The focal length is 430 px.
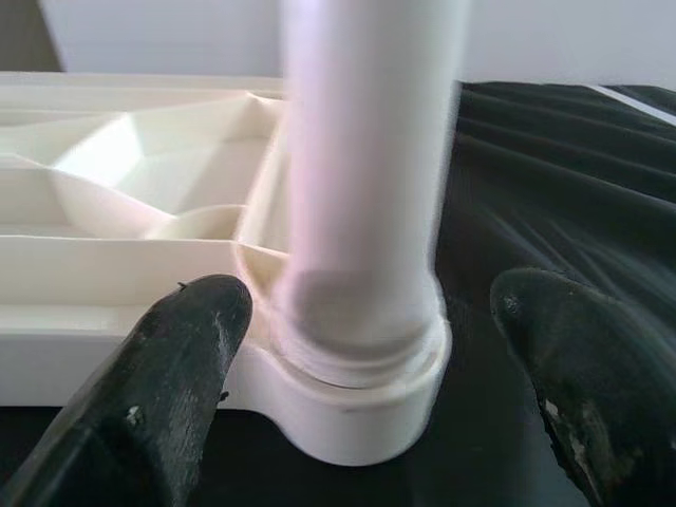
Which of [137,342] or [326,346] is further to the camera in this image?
[326,346]

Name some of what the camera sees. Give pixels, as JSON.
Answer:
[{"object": "leg", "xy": [364, 158]}]

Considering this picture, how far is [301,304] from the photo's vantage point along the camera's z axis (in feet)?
0.379

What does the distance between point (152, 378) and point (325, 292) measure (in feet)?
0.184

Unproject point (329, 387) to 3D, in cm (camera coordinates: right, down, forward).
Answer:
(-0.2, 3.9, 12.0)

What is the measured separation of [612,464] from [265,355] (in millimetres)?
84

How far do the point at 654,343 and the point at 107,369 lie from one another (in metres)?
0.082

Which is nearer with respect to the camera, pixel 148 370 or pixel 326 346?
pixel 148 370

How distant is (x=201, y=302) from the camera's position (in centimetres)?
8.2

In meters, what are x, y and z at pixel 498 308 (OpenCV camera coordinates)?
(0.035, 0.013, 0.092)

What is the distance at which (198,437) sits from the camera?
0.072m

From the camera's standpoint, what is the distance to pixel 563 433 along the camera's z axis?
0.234 feet

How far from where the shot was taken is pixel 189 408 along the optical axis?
0.224ft

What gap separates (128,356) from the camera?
0.064m

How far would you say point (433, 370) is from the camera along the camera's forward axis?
127 millimetres

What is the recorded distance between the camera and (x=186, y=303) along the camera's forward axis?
7.9 centimetres

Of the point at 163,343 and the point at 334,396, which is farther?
the point at 334,396

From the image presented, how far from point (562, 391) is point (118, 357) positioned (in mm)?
72
